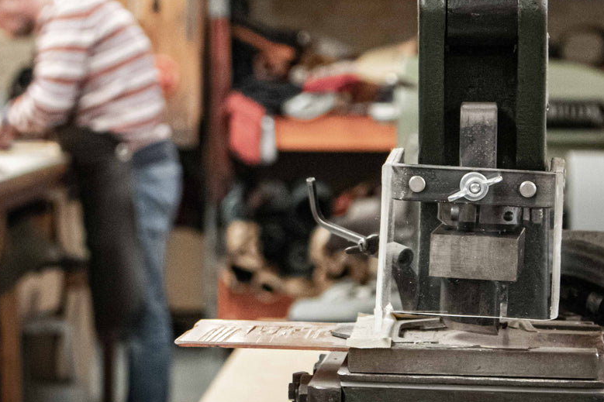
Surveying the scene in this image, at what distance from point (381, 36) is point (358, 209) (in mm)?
1591

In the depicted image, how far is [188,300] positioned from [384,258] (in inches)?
165

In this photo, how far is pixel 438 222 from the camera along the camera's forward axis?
1.21 meters

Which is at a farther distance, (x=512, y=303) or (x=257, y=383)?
(x=257, y=383)

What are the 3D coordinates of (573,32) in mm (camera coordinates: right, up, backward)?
(1425, 882, -5158)

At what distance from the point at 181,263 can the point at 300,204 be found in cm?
100

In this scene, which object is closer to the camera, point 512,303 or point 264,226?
point 512,303

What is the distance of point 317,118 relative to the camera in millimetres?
4481

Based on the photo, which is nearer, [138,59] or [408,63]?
[408,63]

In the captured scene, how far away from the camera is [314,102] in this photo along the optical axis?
14.8 feet

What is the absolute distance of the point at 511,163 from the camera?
4.03 feet

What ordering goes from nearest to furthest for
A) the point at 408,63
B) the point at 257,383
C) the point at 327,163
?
the point at 257,383
the point at 408,63
the point at 327,163

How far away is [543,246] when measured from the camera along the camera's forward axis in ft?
3.89

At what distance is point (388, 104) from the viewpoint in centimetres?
448

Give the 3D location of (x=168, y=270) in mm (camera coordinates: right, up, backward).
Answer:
(-700, -364, -5293)

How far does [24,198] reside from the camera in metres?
3.48

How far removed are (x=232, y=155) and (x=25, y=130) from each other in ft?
4.94

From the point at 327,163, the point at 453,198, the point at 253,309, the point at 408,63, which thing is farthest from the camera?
the point at 327,163

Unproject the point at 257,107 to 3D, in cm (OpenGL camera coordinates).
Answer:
(-20, 43, -453)

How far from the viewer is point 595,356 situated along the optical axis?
116cm

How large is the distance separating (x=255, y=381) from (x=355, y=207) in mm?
2270

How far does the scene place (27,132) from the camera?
3448 millimetres

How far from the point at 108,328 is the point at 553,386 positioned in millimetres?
2552
